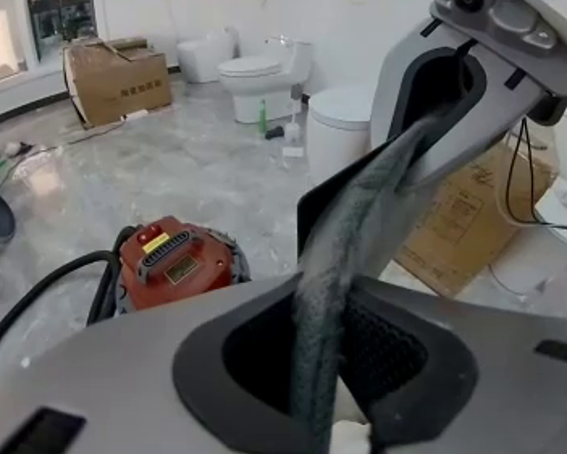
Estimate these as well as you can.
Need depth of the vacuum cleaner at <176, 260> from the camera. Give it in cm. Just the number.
49.6
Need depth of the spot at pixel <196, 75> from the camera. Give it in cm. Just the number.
232.7
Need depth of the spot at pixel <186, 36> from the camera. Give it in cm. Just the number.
237.1
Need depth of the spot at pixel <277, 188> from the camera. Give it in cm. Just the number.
130.4
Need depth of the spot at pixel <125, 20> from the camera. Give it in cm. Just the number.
188.4
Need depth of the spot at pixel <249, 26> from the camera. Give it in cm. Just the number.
208.0
